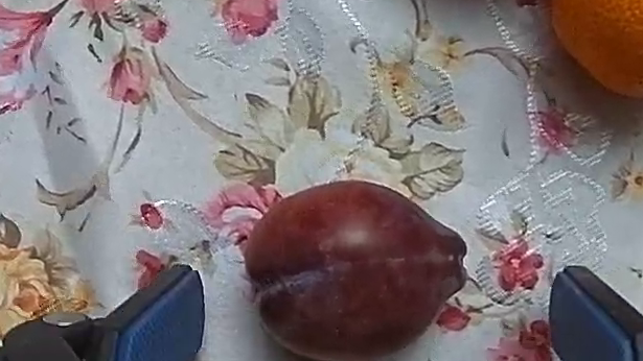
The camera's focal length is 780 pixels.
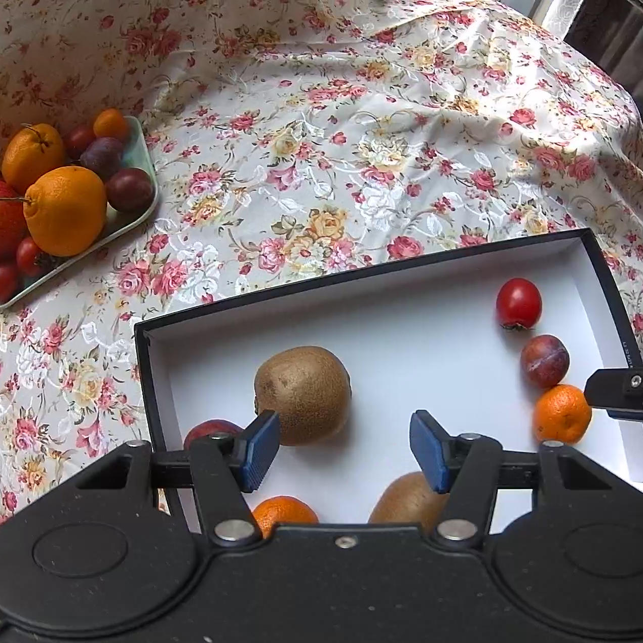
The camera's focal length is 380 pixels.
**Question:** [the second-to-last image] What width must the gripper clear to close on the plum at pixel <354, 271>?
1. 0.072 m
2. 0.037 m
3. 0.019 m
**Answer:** 2

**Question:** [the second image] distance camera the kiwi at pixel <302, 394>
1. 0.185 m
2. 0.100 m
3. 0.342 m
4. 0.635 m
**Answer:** 1

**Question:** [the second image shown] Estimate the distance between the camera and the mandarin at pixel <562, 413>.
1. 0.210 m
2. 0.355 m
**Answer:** 1

